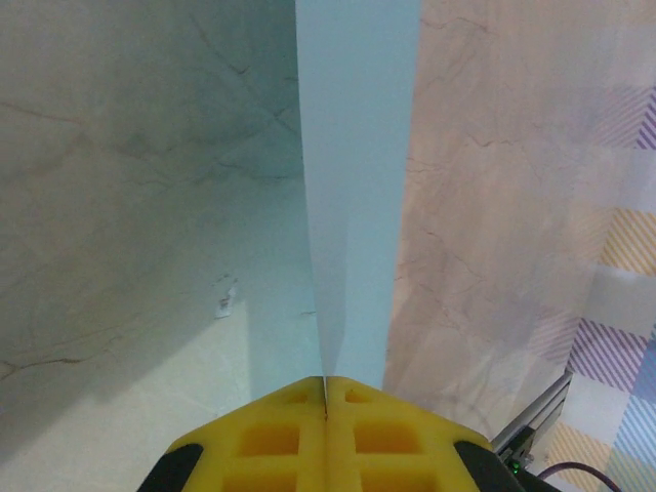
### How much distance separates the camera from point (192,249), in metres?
0.101 metres.

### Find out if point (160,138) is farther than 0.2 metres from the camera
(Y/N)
N.

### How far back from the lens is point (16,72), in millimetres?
68 millimetres.

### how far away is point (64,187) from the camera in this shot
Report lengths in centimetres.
7.7 centimetres.

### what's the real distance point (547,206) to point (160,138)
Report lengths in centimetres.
30.4 centimetres.

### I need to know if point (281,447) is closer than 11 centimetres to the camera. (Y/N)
Y.

